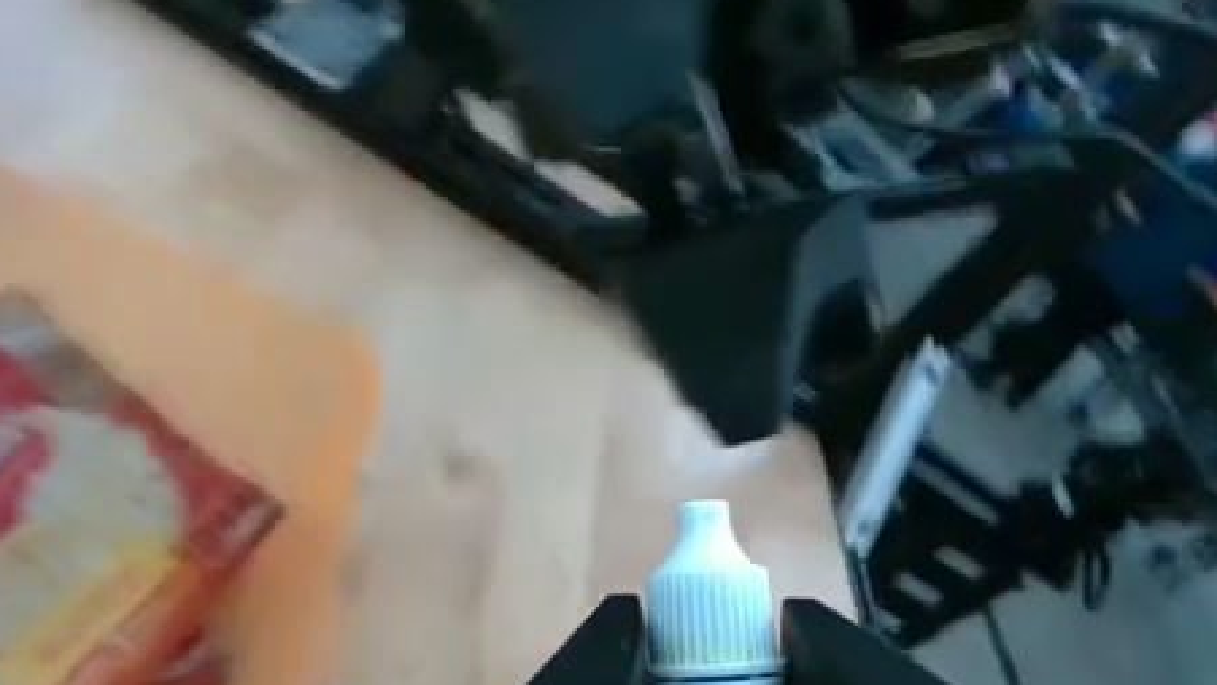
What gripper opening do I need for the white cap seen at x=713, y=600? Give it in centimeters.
~1.5 centimeters
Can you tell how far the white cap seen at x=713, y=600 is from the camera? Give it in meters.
~0.102 meters
